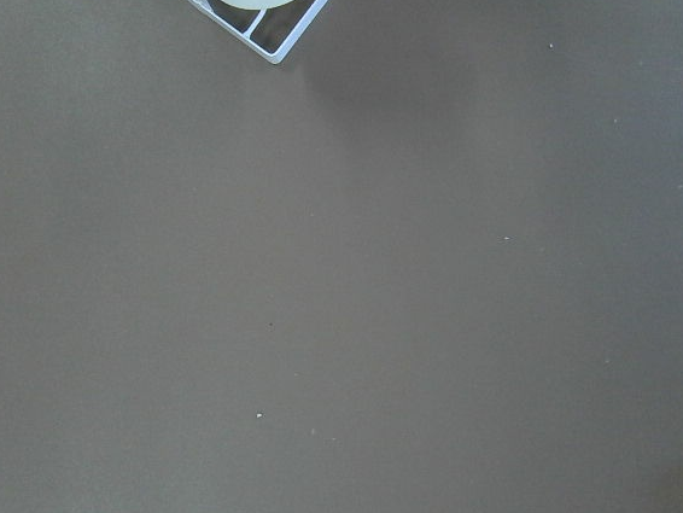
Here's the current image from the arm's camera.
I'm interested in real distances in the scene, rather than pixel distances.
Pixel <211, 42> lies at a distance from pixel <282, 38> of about 51 millimetres.
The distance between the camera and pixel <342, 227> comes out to 384 millimetres.
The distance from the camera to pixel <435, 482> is 370 millimetres.
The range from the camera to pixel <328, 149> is 387 millimetres.
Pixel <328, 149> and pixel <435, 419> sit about 196 millimetres from each other.
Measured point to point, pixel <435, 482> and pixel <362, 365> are 89 millimetres apart.
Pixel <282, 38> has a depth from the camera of 393 millimetres.
